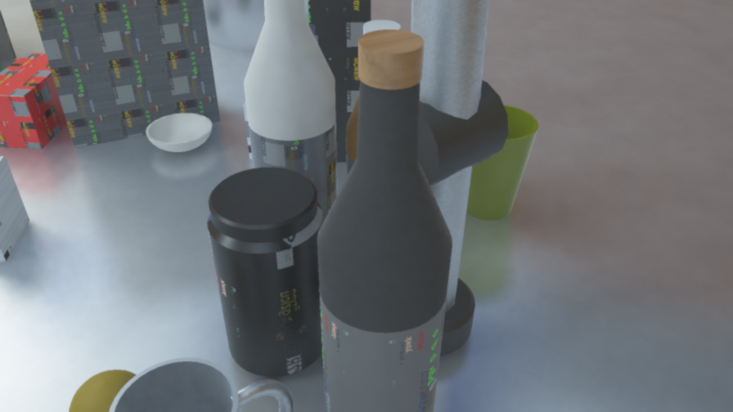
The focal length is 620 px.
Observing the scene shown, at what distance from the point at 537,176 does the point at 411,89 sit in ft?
1.63

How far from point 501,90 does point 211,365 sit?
686 mm

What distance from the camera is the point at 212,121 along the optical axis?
0.85 metres

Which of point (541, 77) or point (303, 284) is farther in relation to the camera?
point (541, 77)

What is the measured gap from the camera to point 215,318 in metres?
0.55

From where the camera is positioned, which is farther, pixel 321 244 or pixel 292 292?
pixel 292 292

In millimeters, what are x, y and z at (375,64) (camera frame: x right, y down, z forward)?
(4, -63, 275)

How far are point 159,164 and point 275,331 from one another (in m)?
0.38

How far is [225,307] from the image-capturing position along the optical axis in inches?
18.53

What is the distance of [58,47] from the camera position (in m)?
0.72

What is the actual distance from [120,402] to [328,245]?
0.16m

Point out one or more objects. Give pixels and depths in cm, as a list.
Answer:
- box (29, 104): 75.5 cm
- bowl (179, 132): 81.6 cm
- jar (268, 268): 42.7 cm
- bottle (384, 248): 31.5 cm

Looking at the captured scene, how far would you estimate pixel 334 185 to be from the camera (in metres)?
0.57

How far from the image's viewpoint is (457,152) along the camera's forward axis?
406 mm

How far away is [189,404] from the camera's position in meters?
0.42

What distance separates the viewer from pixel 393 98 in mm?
284

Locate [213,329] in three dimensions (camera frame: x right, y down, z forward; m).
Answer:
(-0.133, 0.108, 0.541)

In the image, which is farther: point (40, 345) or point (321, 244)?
point (40, 345)
